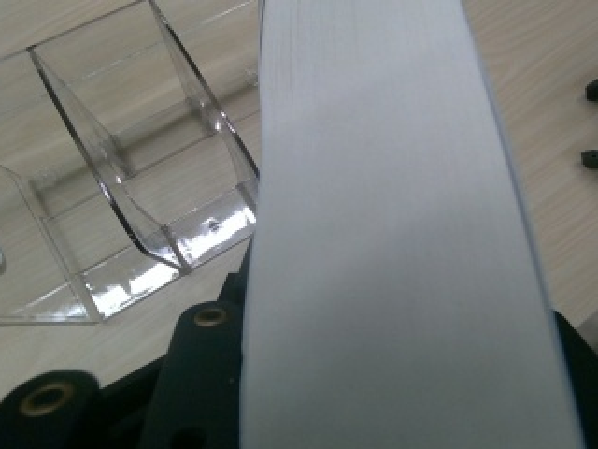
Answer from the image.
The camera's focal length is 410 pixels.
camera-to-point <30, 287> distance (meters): 0.338
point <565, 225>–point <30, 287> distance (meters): 0.482
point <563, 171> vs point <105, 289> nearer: point <105, 289>
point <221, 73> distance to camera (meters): 0.391
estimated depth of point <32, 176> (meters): 0.359
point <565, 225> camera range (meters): 0.382
